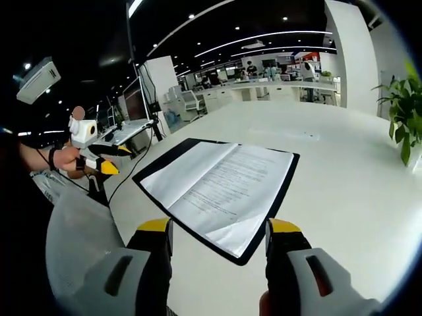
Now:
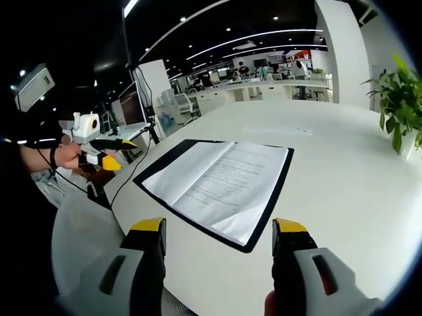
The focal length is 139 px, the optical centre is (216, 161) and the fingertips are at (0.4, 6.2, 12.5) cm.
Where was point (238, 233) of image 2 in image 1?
[233, 244]
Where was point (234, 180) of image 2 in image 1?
[234, 186]
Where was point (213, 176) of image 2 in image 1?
[213, 180]
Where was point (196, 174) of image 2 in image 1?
[195, 176]
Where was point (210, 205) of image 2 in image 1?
[206, 212]
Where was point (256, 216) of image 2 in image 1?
[254, 227]
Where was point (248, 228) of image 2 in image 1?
[244, 240]
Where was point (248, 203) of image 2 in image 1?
[246, 213]
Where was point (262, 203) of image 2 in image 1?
[261, 213]
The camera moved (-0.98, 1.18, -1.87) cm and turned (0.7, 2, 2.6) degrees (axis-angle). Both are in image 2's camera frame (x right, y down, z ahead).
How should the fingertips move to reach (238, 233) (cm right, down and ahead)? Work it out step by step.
Same point in image 1: (233, 244)
Lens distortion: too large to triangulate
Estimated depth ≈ 20.1 cm
Right of the camera ≈ 3.5 cm
Down from the camera ≈ 11.7 cm
Offset = (right, down, depth) - fingertips = (3.5, 11.7, 20.1) - (0.4, 6.2, 12.5) = (3.1, 5.5, 7.6) cm
Would the fingertips close on that exact spot? no
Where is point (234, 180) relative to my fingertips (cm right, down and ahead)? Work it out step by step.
Same point in image 1: (234, 186)
Lens distortion: small
Without the rotation = (234, 186) rotated by (-0.7, -2, -2.6) degrees = (230, 187)
Parallax in y = 187 - 180 = 7 px, too small to triangulate
Estimated depth ≈ 31.8 cm
Right of the camera ≈ 4.1 cm
Down from the camera ≈ 4.6 cm
Offset = (right, down, depth) - fingertips = (4.1, 4.6, 31.8) - (0.4, 6.2, 12.5) = (3.7, -1.6, 19.3) cm
Would the fingertips close on that exact spot? no
